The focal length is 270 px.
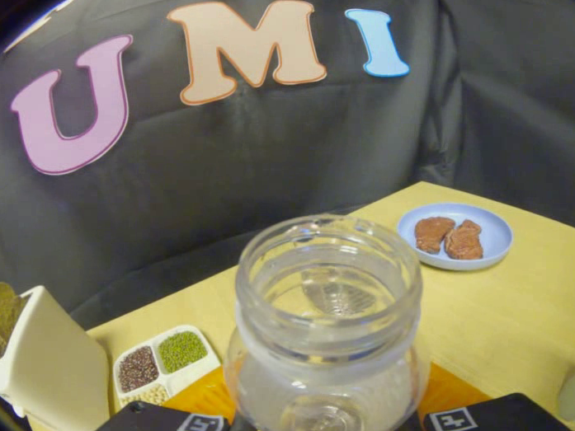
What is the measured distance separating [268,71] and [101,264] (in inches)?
22.63

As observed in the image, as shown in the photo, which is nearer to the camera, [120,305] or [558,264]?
[558,264]

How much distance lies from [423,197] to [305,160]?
0.946ft

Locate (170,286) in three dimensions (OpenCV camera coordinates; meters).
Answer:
(-0.269, 0.171, 0.550)

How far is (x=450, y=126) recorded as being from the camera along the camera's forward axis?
0.745 metres

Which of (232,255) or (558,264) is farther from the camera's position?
(232,255)

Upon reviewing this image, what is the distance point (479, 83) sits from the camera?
67.1 cm

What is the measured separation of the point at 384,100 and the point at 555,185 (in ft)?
1.969

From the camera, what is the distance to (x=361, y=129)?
0.628 metres

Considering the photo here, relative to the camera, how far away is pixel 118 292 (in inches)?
19.53

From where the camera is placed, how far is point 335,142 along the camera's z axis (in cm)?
61.2

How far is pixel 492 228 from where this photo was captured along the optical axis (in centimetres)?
36.3

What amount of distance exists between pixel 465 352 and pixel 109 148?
2.125ft

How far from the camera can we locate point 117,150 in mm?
431

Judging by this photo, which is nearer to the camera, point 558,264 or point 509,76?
point 558,264

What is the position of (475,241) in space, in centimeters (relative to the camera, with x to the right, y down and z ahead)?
(27.6, 3.8, 33.0)

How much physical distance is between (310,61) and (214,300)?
0.591 m

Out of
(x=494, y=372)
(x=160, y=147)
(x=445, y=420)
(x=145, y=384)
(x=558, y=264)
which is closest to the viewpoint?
(x=445, y=420)

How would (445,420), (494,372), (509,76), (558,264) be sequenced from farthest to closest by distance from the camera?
1. (509,76)
2. (558,264)
3. (494,372)
4. (445,420)

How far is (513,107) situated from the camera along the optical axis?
581mm

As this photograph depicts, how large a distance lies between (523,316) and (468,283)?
3.75 inches

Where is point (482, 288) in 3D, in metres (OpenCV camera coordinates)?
(0.248, 0.102, 0.270)

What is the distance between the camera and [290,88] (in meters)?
0.534
